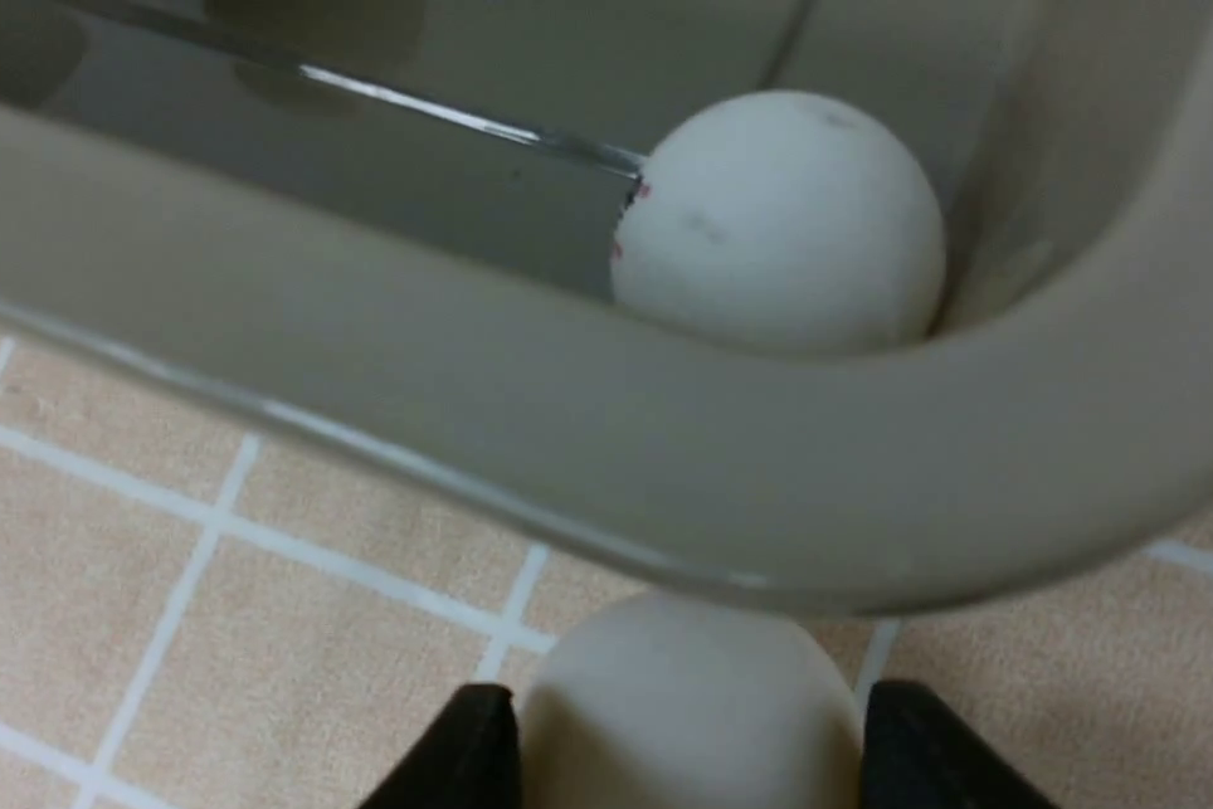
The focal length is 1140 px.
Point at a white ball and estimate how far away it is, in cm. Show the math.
Pixel: (779, 234)
Edges: (638, 188), (944, 258)
Apparent size = √((944 − 638)² + (258 − 188)²) = 314 px
Actual size ≈ 3.5 cm
Depth = focal length × actual size / apparent size = 1140 × 3.5 / 314 = 12.7 cm
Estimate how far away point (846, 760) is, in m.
0.113
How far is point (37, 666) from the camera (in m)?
0.166
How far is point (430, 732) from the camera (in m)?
0.104
